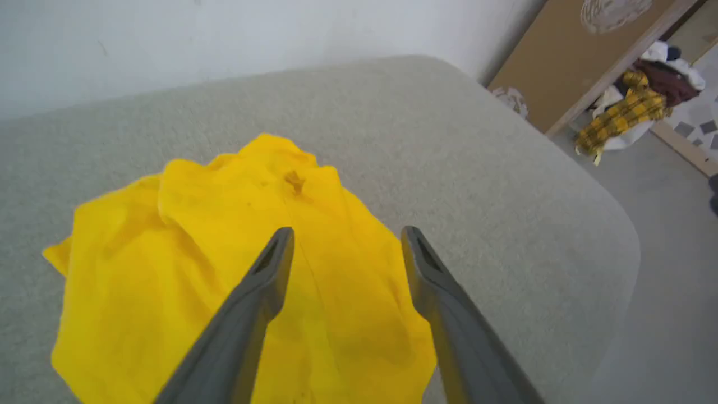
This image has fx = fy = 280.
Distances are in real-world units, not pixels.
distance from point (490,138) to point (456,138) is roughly 2 inches
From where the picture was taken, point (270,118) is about 10 inches away.
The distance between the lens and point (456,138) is 12 inches.
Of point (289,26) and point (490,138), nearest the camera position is point (490,138).
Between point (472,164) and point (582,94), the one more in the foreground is point (472,164).
